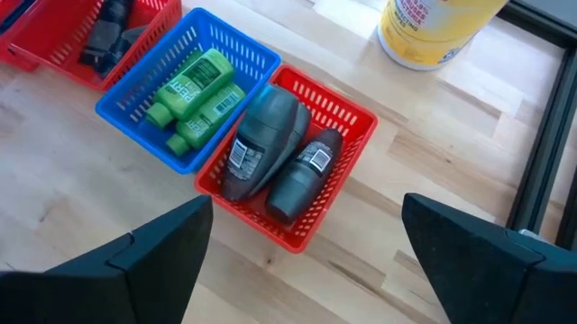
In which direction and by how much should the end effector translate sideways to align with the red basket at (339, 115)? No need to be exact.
right by 0.04 meters
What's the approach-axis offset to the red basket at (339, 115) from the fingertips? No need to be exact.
around 0.21 meters
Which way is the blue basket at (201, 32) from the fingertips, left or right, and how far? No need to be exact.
left by 0.11 meters
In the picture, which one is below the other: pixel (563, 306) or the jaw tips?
pixel (563, 306)
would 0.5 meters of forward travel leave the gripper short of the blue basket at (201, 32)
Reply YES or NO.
NO
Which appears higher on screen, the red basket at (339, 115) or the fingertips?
the red basket at (339, 115)
